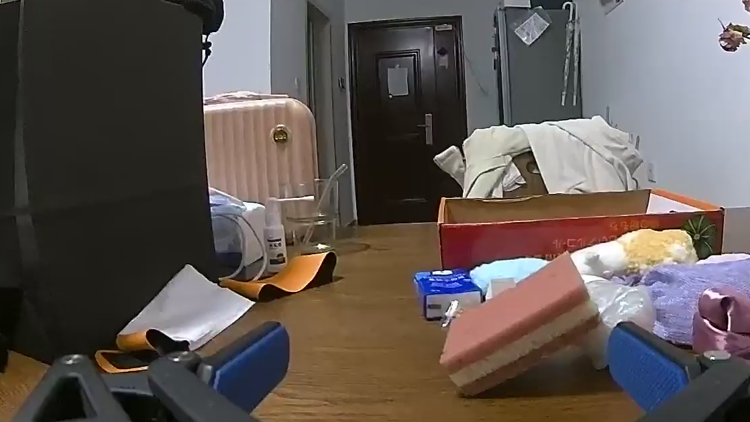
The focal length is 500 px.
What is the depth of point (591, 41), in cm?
294.4
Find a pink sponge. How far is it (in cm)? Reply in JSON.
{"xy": [498, 337], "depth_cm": 28.6}
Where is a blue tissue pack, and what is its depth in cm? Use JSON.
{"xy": [439, 286], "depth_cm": 44.9}
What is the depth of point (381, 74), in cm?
499.1
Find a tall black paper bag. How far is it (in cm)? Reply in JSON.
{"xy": [84, 80], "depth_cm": 33.1}
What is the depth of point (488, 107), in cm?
500.8
